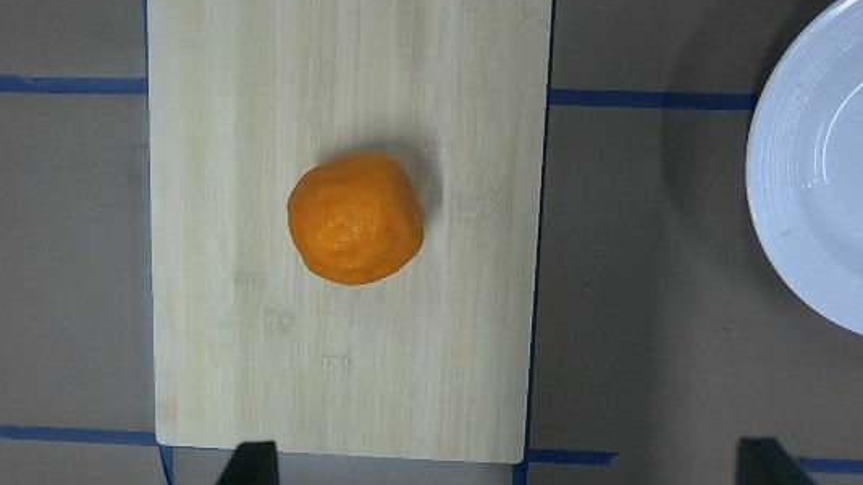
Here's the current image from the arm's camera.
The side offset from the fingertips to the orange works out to 62 mm left.
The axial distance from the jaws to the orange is 244 mm.
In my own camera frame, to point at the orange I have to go up.
